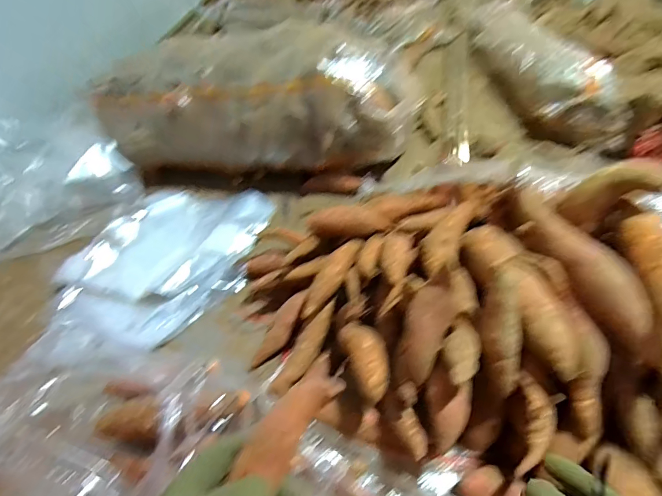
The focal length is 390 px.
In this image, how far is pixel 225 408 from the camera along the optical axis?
0.459m

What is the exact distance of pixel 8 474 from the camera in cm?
41.1

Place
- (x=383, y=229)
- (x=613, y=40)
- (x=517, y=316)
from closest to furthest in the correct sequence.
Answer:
(x=517, y=316)
(x=383, y=229)
(x=613, y=40)

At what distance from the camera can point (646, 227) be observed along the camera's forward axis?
1.320 ft

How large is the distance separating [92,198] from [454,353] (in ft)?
2.416

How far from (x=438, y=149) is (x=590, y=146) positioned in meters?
0.301

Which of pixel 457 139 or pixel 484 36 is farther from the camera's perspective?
pixel 484 36

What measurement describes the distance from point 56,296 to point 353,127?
1.918ft

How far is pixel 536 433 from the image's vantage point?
1.342ft

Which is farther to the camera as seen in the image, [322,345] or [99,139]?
[99,139]

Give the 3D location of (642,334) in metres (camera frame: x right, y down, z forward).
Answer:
(0.301, 0.084, 0.379)

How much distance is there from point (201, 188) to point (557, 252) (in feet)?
2.256

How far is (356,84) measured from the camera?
67.7 cm

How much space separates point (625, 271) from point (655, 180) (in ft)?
0.331

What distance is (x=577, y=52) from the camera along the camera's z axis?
0.796 metres

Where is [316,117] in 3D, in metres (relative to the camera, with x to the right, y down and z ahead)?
(-0.027, -0.237, 0.706)

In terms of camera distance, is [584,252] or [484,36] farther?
[484,36]

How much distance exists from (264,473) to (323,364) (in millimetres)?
244

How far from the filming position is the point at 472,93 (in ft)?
3.324

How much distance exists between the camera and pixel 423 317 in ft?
1.415

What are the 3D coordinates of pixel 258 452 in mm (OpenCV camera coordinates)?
(-59, 166, 316)

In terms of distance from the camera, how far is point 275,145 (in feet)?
2.477

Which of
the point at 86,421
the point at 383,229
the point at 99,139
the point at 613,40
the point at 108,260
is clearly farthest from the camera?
the point at 613,40
